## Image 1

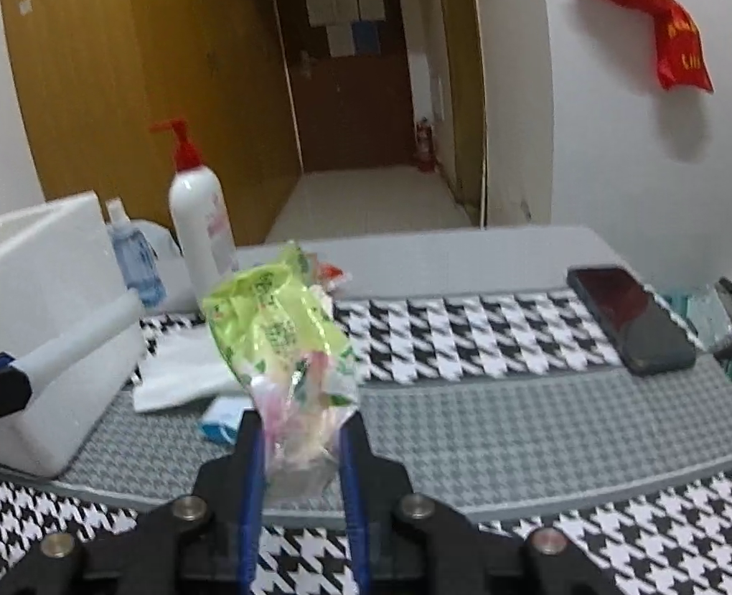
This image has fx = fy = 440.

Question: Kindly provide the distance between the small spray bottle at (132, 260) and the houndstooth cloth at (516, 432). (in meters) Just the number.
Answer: 0.410

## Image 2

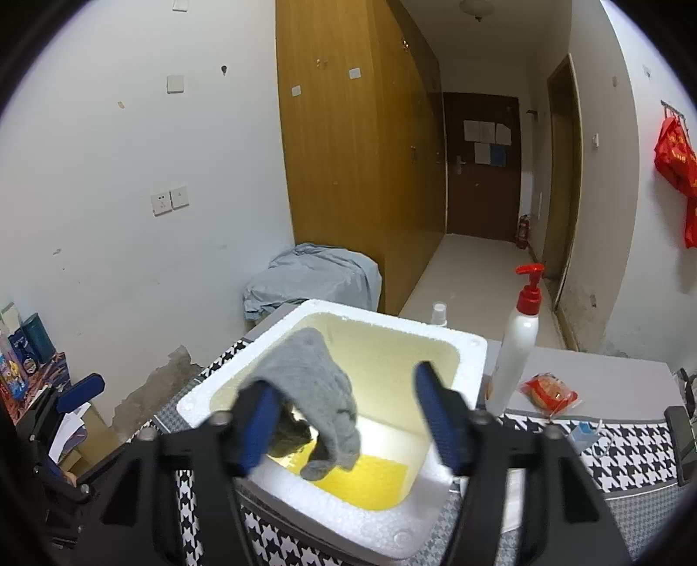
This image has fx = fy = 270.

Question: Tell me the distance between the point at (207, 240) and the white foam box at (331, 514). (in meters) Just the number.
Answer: 1.196

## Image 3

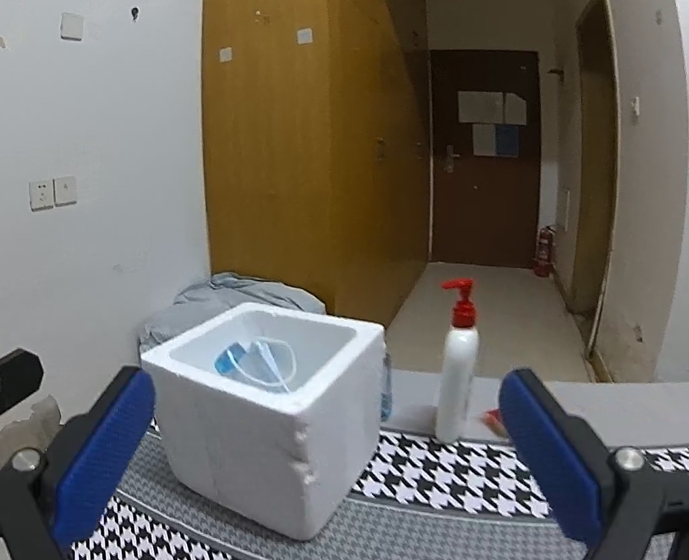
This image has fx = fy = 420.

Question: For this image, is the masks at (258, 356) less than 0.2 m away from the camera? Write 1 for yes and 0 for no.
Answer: 0

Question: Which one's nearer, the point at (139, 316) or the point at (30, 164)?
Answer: point at (30, 164)

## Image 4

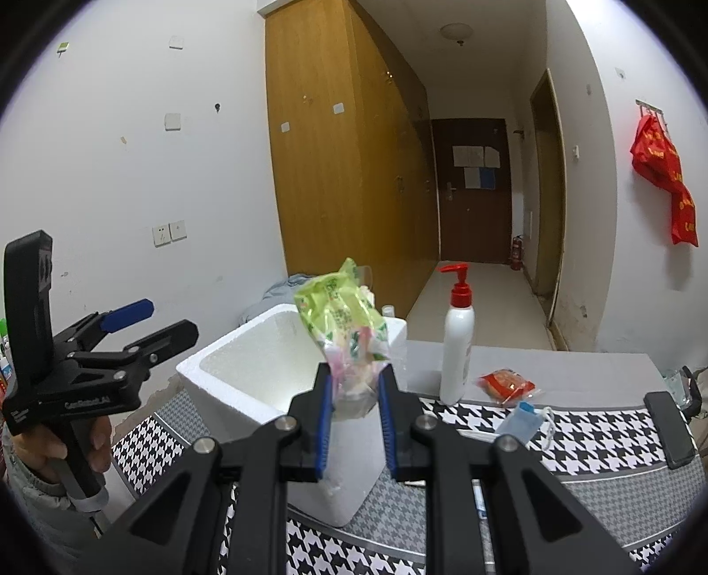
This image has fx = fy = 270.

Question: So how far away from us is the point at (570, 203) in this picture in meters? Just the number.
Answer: 1.279

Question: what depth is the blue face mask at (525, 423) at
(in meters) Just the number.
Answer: 0.216

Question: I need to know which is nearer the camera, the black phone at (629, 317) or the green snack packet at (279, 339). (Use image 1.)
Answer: green snack packet

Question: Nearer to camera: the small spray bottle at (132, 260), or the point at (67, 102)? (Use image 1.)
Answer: small spray bottle at (132, 260)

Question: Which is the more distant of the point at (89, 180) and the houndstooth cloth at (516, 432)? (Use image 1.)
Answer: point at (89, 180)

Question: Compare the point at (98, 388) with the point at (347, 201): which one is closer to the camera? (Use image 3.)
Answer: point at (98, 388)

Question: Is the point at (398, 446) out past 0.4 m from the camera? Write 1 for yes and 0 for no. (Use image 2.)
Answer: 0

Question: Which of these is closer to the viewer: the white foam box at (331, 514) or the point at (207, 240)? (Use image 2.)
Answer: white foam box at (331, 514)

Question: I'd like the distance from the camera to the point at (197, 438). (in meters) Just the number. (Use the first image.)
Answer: 0.281

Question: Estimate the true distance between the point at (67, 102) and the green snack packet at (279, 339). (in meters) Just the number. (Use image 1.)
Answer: 1.627

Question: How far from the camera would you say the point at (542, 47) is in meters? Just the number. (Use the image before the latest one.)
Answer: 3.034

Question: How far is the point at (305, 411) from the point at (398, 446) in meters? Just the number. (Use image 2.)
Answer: 0.197

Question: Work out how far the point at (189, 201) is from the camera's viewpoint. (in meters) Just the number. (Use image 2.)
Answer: 0.920

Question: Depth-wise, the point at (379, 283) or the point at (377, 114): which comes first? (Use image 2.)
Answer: point at (377, 114)

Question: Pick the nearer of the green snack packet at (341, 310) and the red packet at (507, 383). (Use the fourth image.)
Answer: green snack packet

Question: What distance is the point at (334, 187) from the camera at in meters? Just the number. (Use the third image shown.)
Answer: 1.524

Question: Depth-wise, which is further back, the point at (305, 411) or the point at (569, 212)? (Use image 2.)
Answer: point at (569, 212)

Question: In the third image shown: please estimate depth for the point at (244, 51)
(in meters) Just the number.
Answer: 1.434

